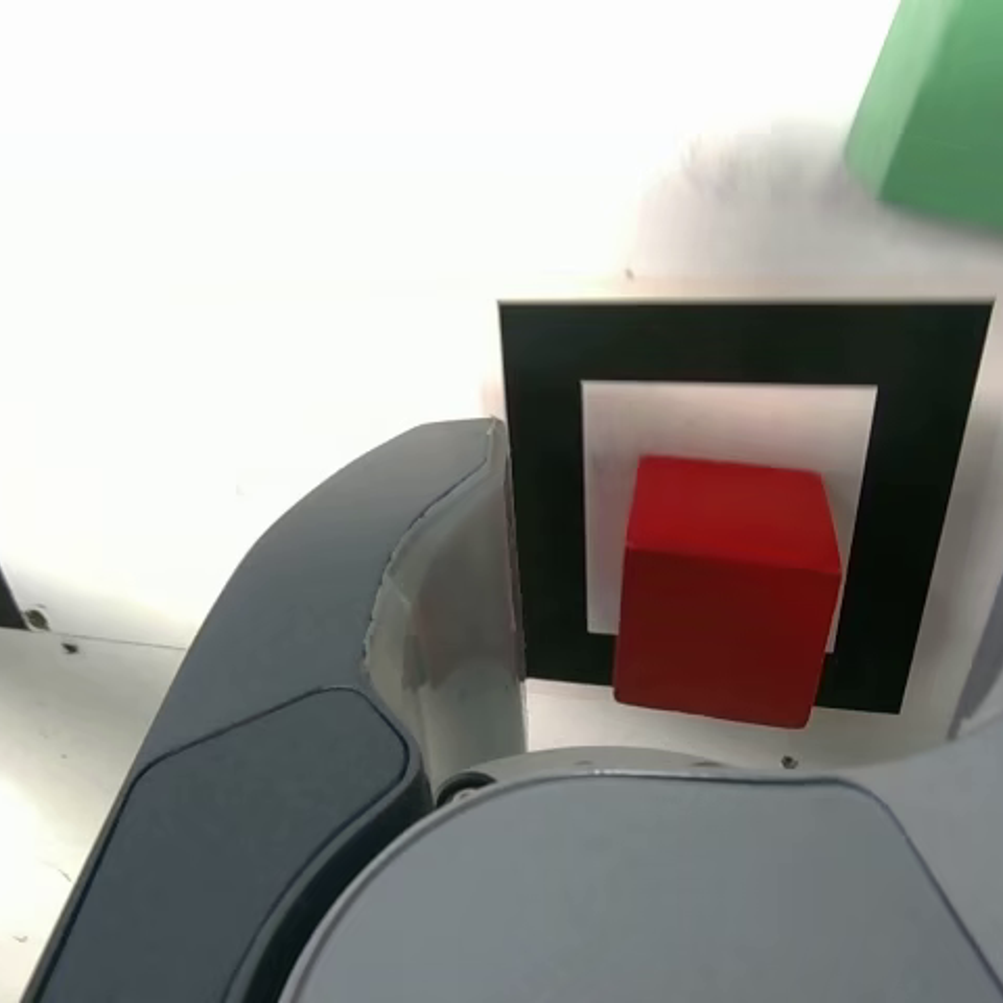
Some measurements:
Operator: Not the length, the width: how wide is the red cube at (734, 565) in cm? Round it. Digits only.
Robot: 4
